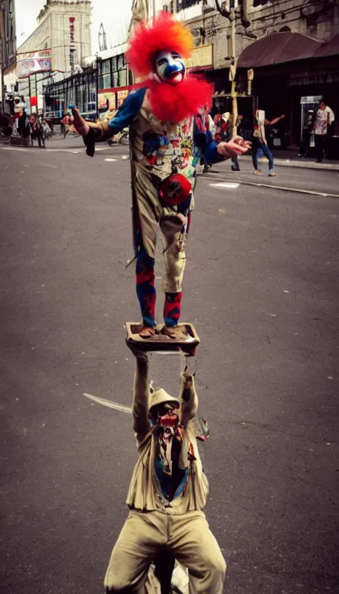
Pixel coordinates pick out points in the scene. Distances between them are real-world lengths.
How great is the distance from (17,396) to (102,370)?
2.96ft

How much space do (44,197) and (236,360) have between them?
7756mm

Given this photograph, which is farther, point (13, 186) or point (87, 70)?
point (87, 70)

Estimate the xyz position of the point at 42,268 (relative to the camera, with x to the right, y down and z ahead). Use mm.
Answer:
(-1881, -417, 9102)

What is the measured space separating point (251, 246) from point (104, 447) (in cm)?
544

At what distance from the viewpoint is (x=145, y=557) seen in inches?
126

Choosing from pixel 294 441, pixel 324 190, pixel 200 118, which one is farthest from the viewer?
pixel 324 190

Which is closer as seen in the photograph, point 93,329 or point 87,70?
point 93,329

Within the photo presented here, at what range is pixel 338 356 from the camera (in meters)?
6.70

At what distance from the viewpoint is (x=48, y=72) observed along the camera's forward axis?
5150 cm

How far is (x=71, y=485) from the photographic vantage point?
15.6 ft

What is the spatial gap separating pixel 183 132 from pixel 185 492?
187 cm

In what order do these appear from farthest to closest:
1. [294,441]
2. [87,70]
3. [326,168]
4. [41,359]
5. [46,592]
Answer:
[87,70]
[326,168]
[41,359]
[294,441]
[46,592]

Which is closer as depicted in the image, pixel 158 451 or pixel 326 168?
pixel 158 451

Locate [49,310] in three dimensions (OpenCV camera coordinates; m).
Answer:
(-1.51, 0.17, 7.77)

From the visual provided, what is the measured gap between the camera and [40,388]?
6.09m

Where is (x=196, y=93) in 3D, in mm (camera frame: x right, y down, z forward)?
(124, -920, 2773)

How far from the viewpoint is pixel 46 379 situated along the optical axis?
20.5ft

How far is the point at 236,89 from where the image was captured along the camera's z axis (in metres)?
25.5

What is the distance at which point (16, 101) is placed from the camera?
60.8 metres

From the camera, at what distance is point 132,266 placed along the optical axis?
319 cm

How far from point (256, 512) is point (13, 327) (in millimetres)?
3980

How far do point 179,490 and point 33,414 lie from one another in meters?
2.70
